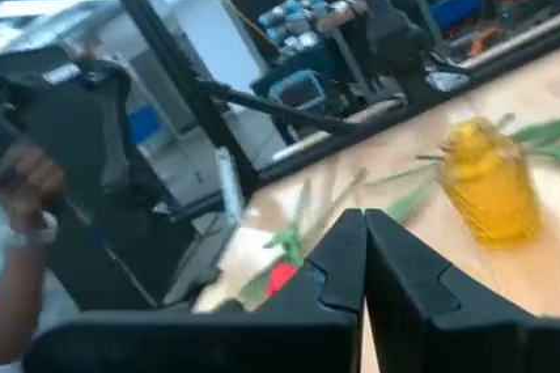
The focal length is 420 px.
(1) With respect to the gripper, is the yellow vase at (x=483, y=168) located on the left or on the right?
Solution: The answer is right.
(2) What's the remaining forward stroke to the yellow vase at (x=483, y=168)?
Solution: Around 201mm forward.
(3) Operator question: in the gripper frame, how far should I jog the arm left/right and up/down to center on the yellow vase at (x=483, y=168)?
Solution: The gripper should go 108mm right and 69mm down.
